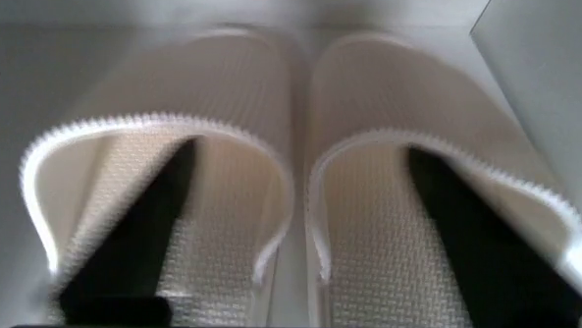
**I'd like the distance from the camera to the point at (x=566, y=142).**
15.9 cm

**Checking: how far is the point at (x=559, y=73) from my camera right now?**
16.2 cm

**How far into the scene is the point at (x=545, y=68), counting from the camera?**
17.0 cm

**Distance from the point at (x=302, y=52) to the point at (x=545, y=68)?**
13.3 cm

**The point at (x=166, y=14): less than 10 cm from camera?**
No

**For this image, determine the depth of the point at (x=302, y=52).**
20.7 cm

